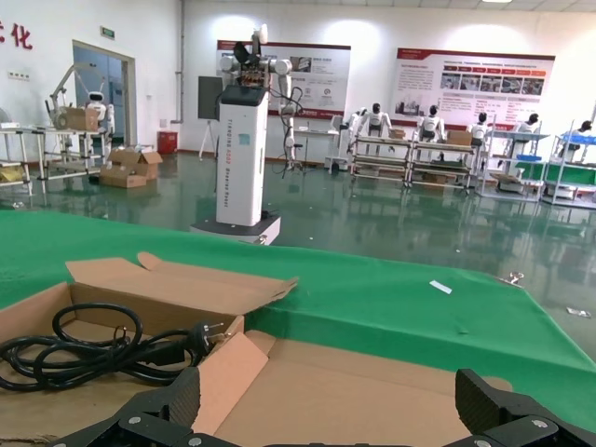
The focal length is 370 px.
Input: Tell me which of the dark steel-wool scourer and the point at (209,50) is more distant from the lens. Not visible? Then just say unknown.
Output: unknown
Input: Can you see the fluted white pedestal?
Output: Nope.
